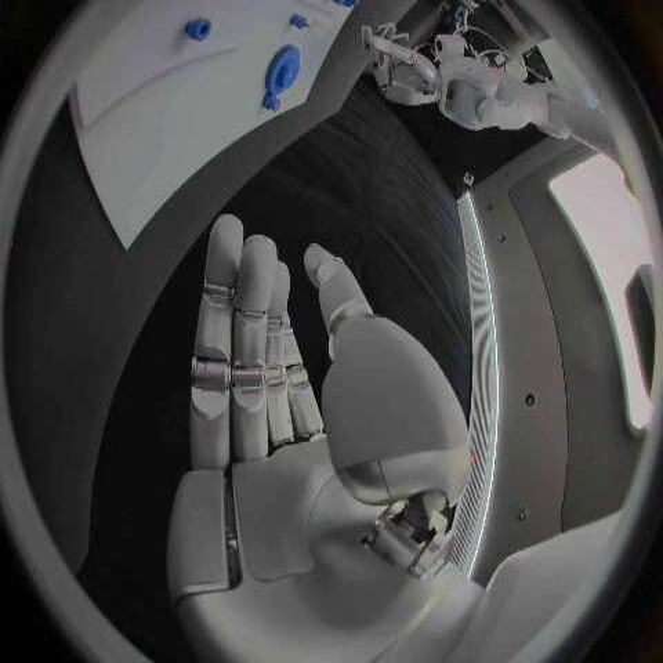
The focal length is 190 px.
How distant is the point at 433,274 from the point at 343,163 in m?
0.85

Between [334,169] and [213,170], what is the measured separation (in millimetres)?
904

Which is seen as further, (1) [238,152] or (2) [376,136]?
(2) [376,136]

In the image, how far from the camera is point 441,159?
1.77 metres

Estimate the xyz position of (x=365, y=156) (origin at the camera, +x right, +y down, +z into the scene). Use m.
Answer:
(0.264, -0.949, 1.061)

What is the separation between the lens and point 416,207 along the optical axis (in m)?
1.27

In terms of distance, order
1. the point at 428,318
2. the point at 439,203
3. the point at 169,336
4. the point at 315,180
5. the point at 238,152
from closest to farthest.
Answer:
1. the point at 238,152
2. the point at 169,336
3. the point at 315,180
4. the point at 428,318
5. the point at 439,203

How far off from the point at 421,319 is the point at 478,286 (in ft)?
3.66

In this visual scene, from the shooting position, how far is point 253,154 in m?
0.26

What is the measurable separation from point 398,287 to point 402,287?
3.8 centimetres

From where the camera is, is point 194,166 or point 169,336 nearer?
point 194,166

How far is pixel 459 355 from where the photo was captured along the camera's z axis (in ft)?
4.10

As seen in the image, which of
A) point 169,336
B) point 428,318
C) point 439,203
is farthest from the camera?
point 439,203

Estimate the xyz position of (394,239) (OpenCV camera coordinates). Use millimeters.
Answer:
(401, -430, 1026)

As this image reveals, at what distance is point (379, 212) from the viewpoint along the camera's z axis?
1002 millimetres

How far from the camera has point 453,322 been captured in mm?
1271

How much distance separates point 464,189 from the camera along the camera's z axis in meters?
1.86

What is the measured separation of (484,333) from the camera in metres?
1.34

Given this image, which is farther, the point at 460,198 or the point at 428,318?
the point at 460,198

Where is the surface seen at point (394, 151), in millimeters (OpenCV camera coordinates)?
(600, -1272, 1314)

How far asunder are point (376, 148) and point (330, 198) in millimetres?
783

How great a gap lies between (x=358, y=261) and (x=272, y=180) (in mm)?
489

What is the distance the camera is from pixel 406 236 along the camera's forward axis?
43.49 inches
